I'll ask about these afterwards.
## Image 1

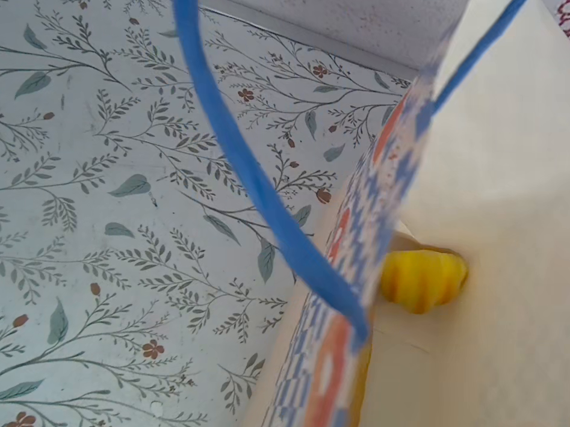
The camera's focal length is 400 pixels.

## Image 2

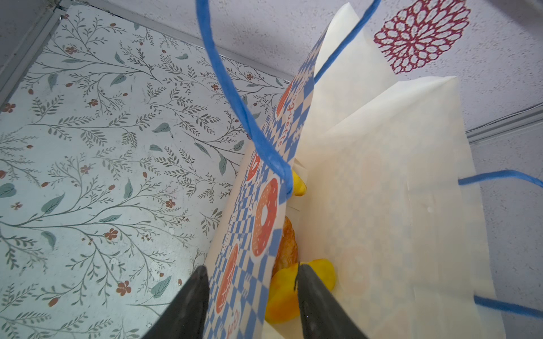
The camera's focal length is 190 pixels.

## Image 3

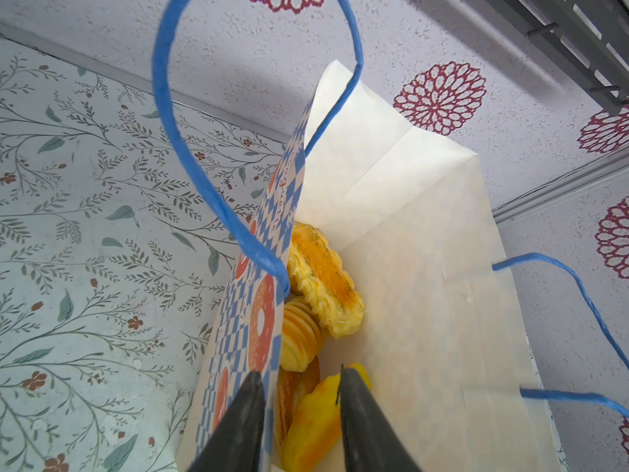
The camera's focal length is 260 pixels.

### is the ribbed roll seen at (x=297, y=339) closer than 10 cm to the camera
No

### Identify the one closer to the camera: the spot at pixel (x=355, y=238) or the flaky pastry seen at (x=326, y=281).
The flaky pastry seen at (x=326, y=281)

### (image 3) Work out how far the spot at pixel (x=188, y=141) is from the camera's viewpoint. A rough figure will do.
42 cm

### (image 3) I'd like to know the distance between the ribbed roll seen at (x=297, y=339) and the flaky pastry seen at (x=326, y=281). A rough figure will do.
6 cm

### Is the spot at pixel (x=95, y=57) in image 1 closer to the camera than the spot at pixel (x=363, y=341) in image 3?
No

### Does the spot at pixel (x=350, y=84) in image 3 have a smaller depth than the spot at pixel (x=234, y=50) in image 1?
Yes

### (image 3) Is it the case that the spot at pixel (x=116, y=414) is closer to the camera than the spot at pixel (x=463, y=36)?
Yes

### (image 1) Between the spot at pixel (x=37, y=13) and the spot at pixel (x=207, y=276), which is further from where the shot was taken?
The spot at pixel (x=37, y=13)

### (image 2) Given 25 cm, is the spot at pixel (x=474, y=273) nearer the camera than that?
Yes

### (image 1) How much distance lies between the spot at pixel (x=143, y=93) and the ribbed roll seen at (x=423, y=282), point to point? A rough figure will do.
31 cm

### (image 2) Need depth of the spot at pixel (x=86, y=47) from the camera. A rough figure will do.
36 cm

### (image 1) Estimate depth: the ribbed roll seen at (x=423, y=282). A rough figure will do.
35 cm

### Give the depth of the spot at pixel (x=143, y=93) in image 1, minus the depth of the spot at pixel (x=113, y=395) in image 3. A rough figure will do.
16 cm

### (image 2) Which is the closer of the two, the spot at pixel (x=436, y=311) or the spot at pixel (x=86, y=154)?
The spot at pixel (x=436, y=311)

